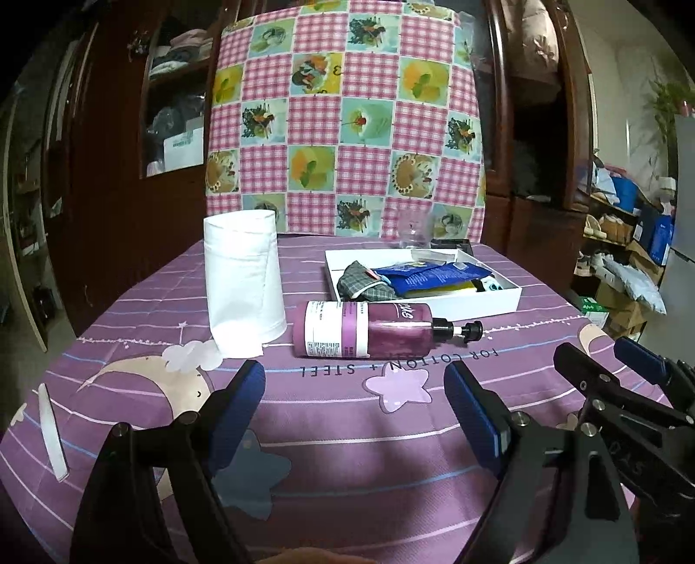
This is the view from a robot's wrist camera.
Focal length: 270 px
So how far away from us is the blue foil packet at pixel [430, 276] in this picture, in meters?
0.335 m.
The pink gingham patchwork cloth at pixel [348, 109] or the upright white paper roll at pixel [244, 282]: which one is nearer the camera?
The upright white paper roll.
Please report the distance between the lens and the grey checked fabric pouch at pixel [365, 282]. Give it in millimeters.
322 mm.
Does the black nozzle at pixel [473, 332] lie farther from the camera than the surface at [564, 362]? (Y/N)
Y.
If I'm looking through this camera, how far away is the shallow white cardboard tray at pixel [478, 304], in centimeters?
32.4 cm.
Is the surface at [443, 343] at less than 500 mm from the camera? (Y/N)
Y.
